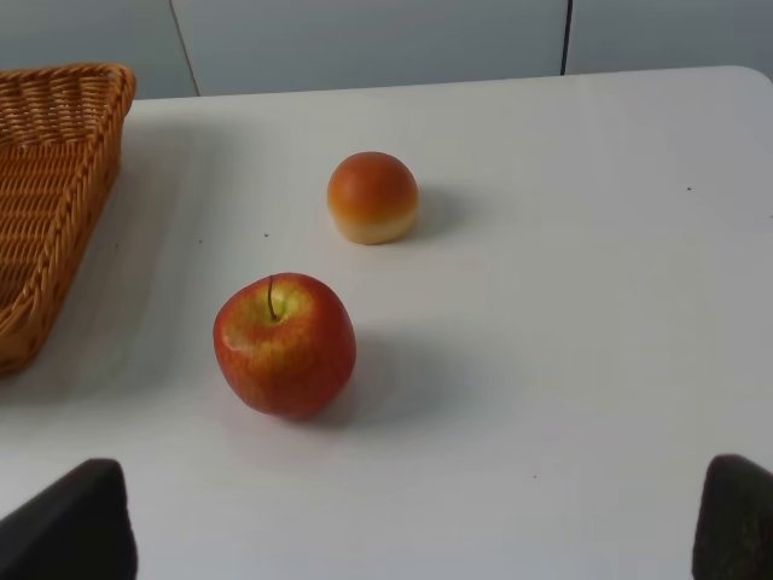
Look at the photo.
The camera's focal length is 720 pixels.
Does the apple @ (283,332) sit on the left-hand side of the gripper in this picture? Answer yes or no.

yes

Along the gripper's forward direction, how far do the fingertips have left to the apple @ (283,332) in cm?

25.4 centimeters from the fingertips.

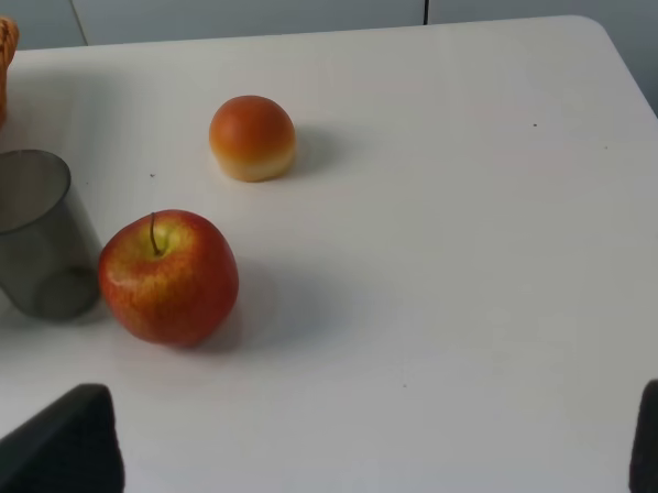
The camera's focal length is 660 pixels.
Does the apple @ (167,270) sit on the left-hand side of the gripper in this picture? Answer yes or no.

yes

Along the gripper's forward direction, how far do the fingertips have left to the cup @ (47,239) in cm?

25.4 centimeters from the fingertips.

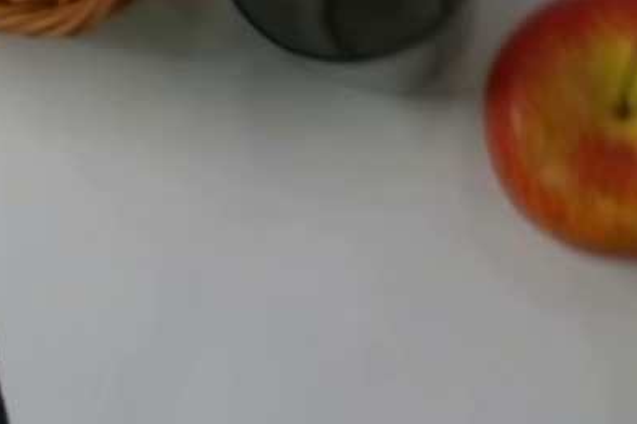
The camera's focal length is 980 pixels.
Does the apple @ (631,122) sit on the left-hand side of the gripper in this picture? Answer yes or no.

no

Along the gripper's forward direction, how far do the fingertips have left to the apple @ (631,122) in cm?

13.9 centimeters from the fingertips.

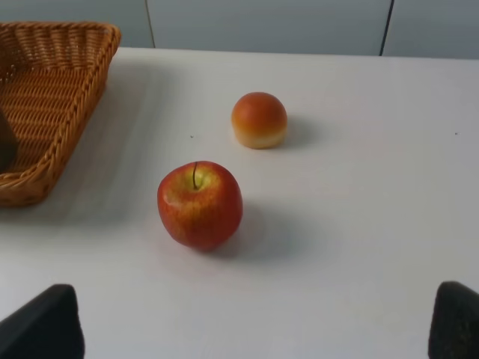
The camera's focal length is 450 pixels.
Does the apple @ (200,202) sit on the left-hand side of the gripper in this picture? Answer yes or no.

yes

Along the gripper's forward direction, how far do the fingertips have left to the apple @ (200,202) in cm?

25.6 centimeters from the fingertips.

